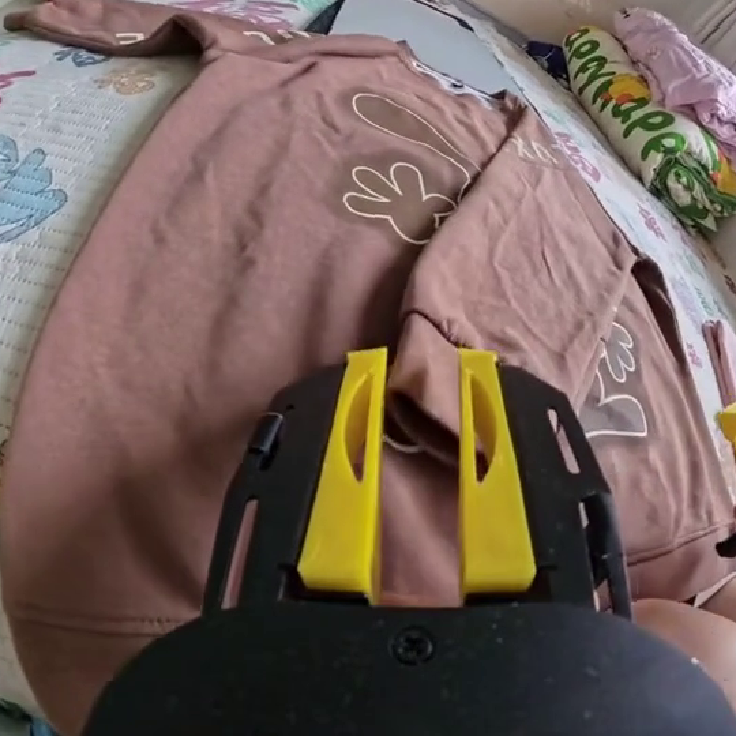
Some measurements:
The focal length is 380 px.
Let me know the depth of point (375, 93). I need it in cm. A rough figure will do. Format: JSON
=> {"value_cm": 54}
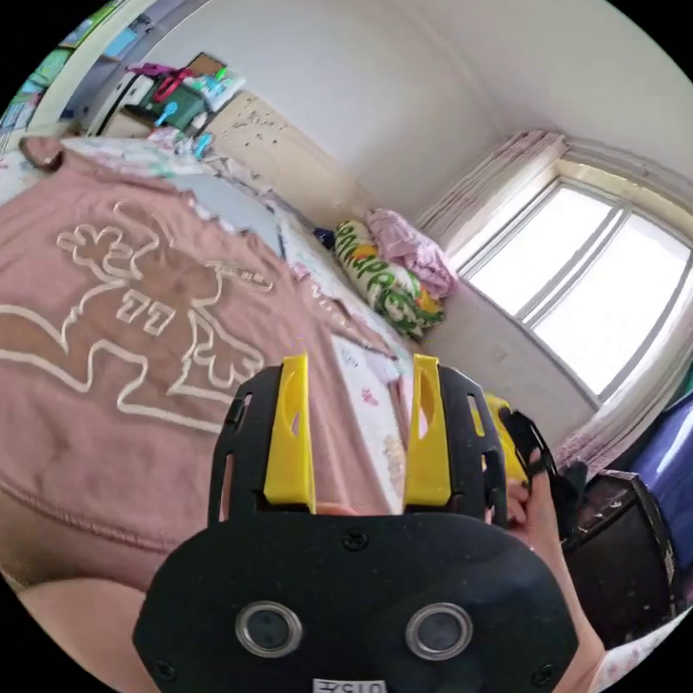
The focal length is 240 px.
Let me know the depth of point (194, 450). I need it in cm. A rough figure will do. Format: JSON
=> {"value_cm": 22}
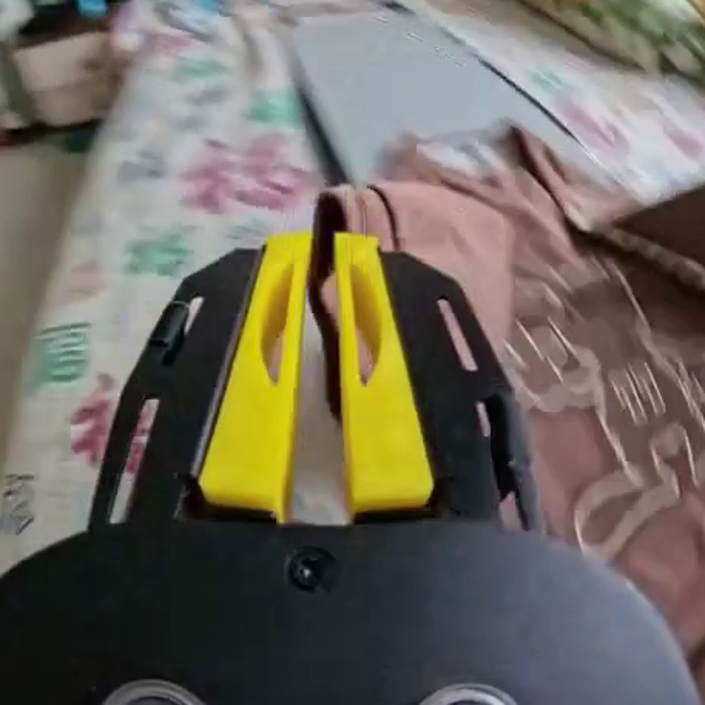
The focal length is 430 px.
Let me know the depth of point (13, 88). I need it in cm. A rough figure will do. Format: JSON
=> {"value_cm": 168}
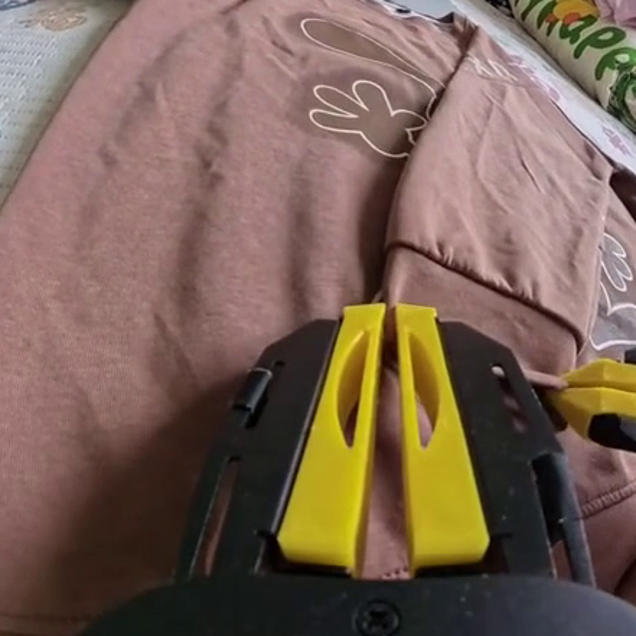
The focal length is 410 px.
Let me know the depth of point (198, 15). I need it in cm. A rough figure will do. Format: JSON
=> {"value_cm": 41}
